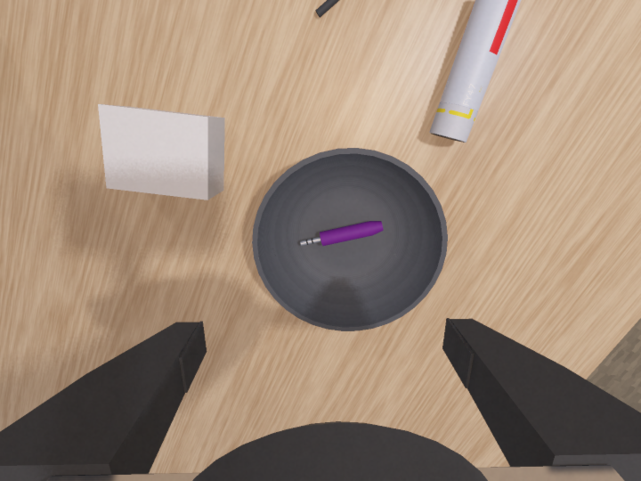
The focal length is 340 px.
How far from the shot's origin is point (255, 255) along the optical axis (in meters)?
0.198

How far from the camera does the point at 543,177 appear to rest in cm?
20.7

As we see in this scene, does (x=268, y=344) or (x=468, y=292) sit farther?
(x=268, y=344)

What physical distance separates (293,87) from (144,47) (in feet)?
0.286

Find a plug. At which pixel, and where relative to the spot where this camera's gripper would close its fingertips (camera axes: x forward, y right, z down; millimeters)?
(346, 233), offset (88, 15, -38)

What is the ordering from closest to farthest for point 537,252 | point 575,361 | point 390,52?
1. point 390,52
2. point 537,252
3. point 575,361

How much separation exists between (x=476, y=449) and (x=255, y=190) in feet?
0.907

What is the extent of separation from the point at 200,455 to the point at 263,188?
0.246m

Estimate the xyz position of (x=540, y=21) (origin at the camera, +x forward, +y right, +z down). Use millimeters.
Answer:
(180, 118, -117)

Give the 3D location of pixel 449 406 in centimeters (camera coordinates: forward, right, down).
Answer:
(26.8, 10.2, 13.2)

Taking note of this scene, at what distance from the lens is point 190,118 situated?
6.93 inches

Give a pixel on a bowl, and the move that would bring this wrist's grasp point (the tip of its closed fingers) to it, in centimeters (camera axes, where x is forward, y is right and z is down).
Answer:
(356, 266), offset (10.6, 2.3, -1.6)

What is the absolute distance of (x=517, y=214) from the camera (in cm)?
21.5

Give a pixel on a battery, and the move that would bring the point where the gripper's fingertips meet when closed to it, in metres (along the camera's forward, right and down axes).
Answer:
(474, 68), offset (0.049, 0.076, -0.121)

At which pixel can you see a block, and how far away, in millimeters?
(162,151), 182 millimeters

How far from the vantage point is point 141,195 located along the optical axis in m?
0.221

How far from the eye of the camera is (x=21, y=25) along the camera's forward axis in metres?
0.191

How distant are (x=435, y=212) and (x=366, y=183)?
0.147 ft

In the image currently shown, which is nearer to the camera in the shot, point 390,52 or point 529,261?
point 390,52

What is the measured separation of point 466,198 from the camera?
0.699 ft

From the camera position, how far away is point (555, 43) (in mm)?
183
